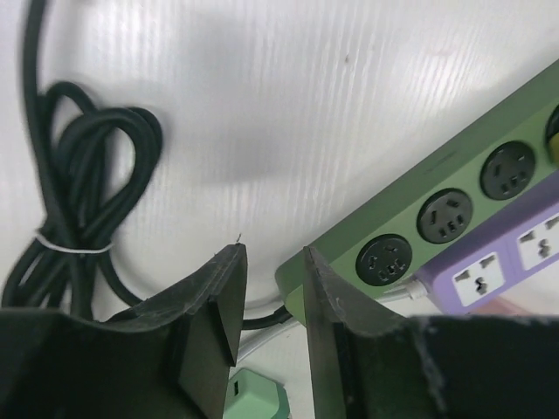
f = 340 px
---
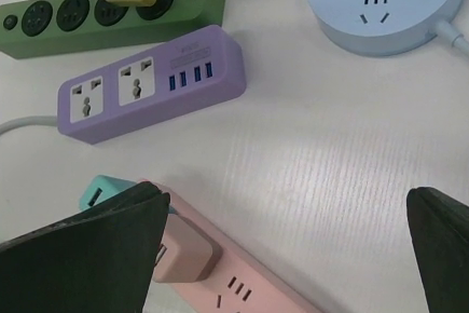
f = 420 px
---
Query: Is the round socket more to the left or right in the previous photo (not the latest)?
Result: right
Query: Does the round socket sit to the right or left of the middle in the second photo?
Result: left
